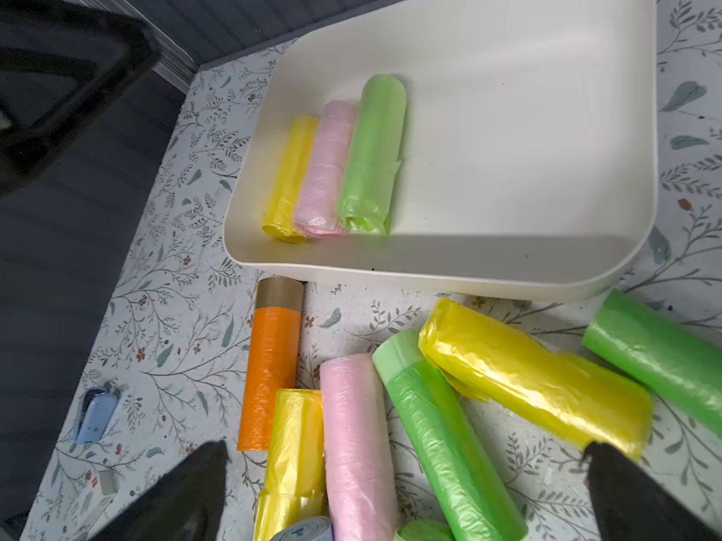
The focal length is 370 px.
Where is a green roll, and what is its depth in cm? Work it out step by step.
Position in the image: (372, 156)
Opposite edges: (359, 233), (392, 75)
Size in the image = sqrt((392 - 359)^2 + (233 - 75)^2) = 161 px
True size: about 15.3 cm
Depth = focal length * true size / size in the image = 370 * 15.3 / 161 = 35.2 cm
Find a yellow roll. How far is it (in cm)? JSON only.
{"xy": [536, 388], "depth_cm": 22.7}
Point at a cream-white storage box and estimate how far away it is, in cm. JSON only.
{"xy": [525, 105], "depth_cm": 34.3}
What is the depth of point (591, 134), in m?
0.31
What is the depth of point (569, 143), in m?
0.31
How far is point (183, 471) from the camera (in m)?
0.08
